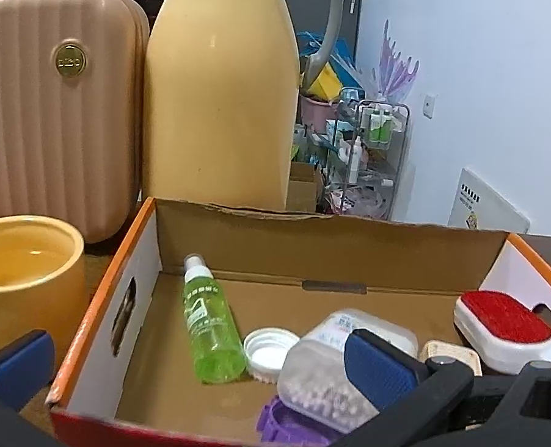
distance camera to the surface at [29, 57] - 305 millimetres
distance from camera to the tall yellow thermos jug @ [221, 108] - 352 millimetres
farther object (the red-and-white lint brush @ [505, 333] | the cardboard box @ [325, 242]) - The cardboard box
the green spray bottle @ [212, 327] z distance from camera - 278 millimetres
the white cap @ [270, 352] depth from viewpoint - 288 millimetres
spatial distance the surface at [275, 207] to the cardboard box @ [325, 242] - 65 millimetres
the surface at [275, 207] vs the surface at [335, 160] farther - The surface at [335, 160]
depth offset the surface at [497, 103] relative to the surface at [326, 311] - 901 millimetres
